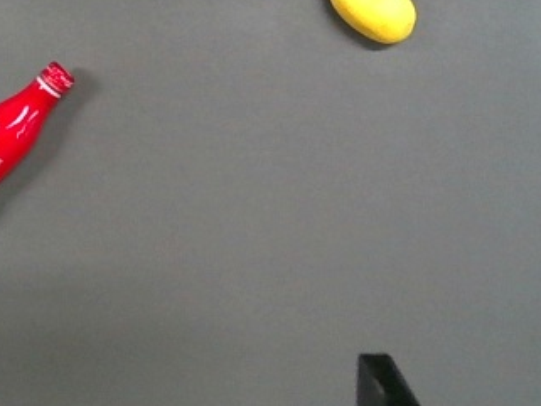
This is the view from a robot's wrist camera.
What is the distance between the camera and the point at [167, 0] (centimetres)? Roughly is fine.
approx. 56 cm

Camera distance of the point at [304, 261] (centimetres)? Roughly is fine.
approx. 62 cm

camera to the point at [29, 145] distance pls
Give it in centimetres. Roughly is fine.
approx. 54 cm

Is the point at [342, 329] at less than 41 cm from the camera?
no

Along the viewing direction, how far away is the point at [400, 98] (centimetres)? Roughly is fine.
approx. 60 cm

